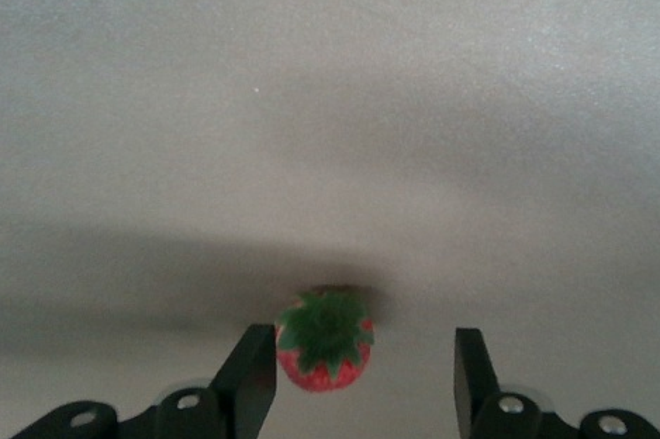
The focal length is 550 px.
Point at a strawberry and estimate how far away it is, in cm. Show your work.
Position in the image: (324, 335)
Edge pixels: (325, 291), (325, 390)
Span in the image = 390 - 291 = 99 px
True span: about 3.0 cm
Distance from the camera = focal length * true span / span in the image = 550 * 3.0 / 99 = 16.7 cm
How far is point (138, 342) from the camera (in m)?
0.182
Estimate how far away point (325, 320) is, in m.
0.168
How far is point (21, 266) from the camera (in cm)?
17.0
